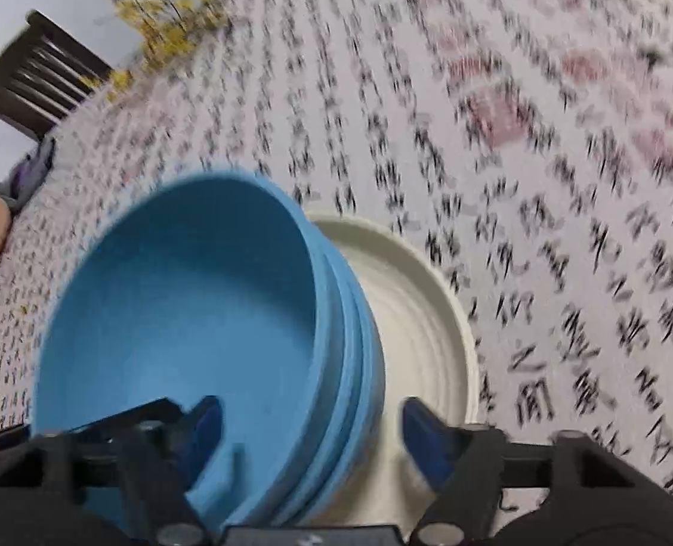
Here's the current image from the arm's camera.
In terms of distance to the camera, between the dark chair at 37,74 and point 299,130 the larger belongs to the dark chair at 37,74.
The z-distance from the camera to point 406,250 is 9.2 inches.
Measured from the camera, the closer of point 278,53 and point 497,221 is point 497,221.
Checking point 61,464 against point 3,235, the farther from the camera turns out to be point 3,235.
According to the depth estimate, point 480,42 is 13.4 inches from the camera.
